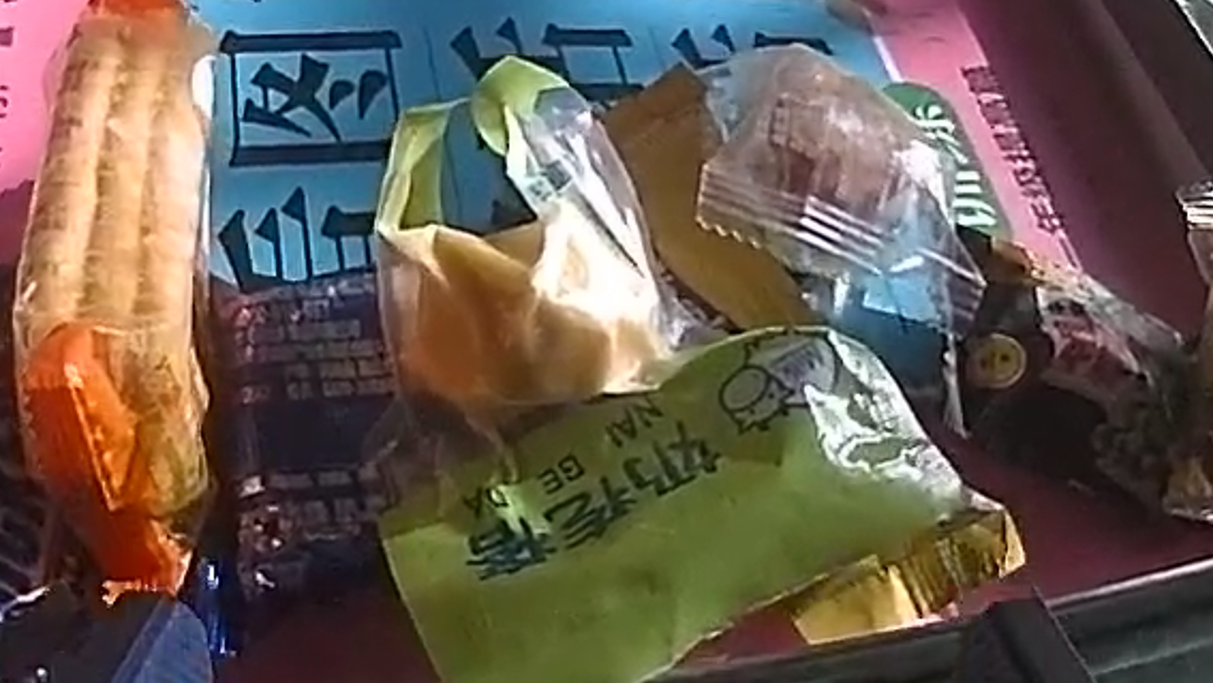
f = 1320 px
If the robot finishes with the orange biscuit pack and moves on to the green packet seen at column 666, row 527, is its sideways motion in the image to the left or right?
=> Right
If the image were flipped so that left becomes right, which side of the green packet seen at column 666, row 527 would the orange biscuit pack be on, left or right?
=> Right
